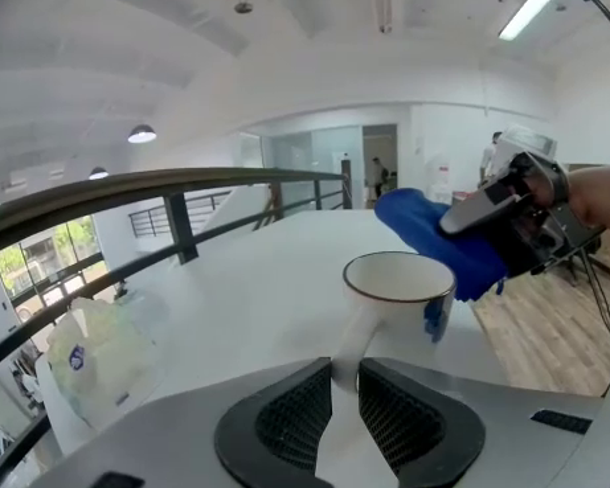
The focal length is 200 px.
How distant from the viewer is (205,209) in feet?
13.820

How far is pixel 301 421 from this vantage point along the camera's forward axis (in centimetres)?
6.8

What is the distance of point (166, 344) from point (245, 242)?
1.469ft

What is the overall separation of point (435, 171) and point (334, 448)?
3.687 m

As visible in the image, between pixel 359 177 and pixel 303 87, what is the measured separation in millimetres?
2005

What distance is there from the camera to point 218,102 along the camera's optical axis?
340.8 centimetres

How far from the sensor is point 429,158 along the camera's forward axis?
2.794 meters

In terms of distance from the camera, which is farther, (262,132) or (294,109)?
(262,132)

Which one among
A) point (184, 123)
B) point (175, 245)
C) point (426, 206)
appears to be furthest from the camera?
point (184, 123)

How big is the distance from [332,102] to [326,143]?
1.140 m

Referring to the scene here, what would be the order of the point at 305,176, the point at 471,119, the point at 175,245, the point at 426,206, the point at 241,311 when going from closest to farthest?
the point at 426,206 → the point at 241,311 → the point at 175,245 → the point at 305,176 → the point at 471,119

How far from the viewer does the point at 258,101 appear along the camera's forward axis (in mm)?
3228

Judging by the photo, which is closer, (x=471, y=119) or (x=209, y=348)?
(x=209, y=348)

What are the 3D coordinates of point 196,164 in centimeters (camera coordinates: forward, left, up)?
(413.6, 238.5, 173.4)

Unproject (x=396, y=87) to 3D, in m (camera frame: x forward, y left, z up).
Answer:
(2.509, -1.299, 2.480)

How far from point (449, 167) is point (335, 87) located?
2253 mm

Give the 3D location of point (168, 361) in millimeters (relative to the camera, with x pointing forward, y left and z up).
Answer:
(184, 156, -124)

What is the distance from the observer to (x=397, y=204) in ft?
0.646

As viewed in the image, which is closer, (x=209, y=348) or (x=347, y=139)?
(x=209, y=348)

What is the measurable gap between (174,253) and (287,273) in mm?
427

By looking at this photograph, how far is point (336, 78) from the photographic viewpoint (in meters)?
2.736

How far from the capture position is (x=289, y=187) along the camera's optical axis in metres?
3.986

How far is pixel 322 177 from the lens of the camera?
191.8 centimetres
